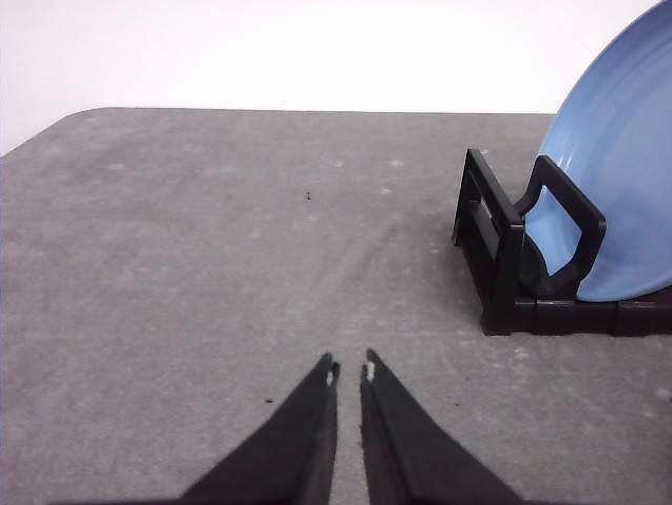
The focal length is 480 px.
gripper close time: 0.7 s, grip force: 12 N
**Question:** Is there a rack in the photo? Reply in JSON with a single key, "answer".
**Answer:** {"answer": "yes"}

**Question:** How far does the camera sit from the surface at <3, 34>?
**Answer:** approx. 675 mm

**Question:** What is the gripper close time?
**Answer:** The gripper close time is 0.7 s.

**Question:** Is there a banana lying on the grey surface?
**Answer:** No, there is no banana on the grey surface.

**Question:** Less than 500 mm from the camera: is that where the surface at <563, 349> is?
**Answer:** yes

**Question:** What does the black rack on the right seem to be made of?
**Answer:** The black rack seems to be made of plastic.

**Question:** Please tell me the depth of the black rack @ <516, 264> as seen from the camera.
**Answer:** approx. 277 mm

